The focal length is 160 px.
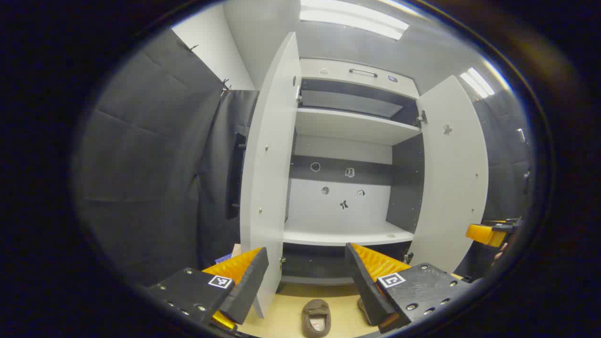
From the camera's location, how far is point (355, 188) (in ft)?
2.125

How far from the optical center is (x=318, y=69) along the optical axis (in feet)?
1.787

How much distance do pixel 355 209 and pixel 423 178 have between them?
34.1 cm

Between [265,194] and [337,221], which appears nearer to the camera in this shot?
[265,194]

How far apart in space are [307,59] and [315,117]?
40.1 centimetres

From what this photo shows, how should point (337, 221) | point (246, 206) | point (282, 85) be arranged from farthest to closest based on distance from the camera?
point (337, 221)
point (282, 85)
point (246, 206)

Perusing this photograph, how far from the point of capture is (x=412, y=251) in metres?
0.358

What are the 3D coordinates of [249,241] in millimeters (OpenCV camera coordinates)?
(-66, 105, 168)

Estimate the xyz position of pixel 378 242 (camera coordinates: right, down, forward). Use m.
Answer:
(0.246, 0.262, 0.379)

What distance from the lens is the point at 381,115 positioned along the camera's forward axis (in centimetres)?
73.9

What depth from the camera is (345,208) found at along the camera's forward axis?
2.098ft

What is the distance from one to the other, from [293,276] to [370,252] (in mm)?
435

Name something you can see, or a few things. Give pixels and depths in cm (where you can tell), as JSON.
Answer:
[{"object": "shoe cabinet", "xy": [351, 126], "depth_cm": 55.0}, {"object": "brown slipper", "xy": [316, 319]}]

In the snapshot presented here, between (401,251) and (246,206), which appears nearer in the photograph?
(246,206)

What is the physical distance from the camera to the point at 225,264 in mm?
91

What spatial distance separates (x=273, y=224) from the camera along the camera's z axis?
0.284m

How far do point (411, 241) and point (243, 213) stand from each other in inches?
23.32

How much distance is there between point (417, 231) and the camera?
1.252 ft
